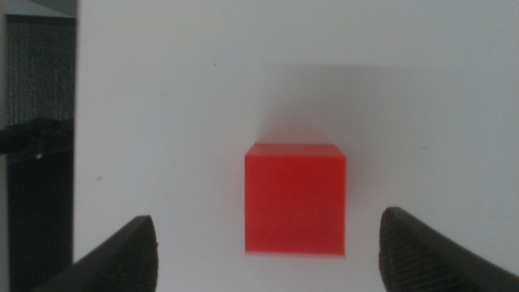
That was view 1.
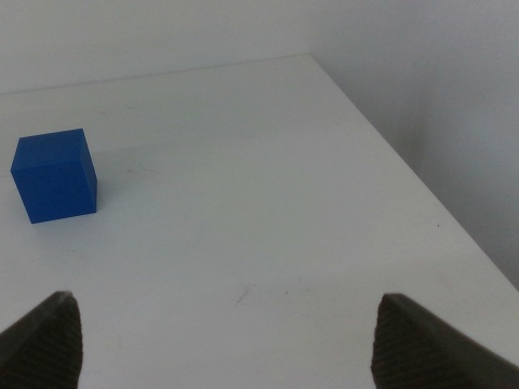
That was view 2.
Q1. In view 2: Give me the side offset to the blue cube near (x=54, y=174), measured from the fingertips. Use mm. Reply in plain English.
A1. Compared with the fingertips, the blue cube near (x=54, y=174) sits off to the side by 116 millimetres to the left.

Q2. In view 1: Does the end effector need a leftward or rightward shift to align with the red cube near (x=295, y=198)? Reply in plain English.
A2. The red cube near (x=295, y=198) lies to the gripper's right.

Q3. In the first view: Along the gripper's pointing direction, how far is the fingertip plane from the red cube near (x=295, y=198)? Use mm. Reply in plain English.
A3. The remaining forward travel before the fingers are even with the red cube near (x=295, y=198) is 50 millimetres.

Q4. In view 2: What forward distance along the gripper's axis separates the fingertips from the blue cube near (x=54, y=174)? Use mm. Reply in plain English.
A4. Along where the gripper points, the separation between its tips and the blue cube near (x=54, y=174) is 243 millimetres.

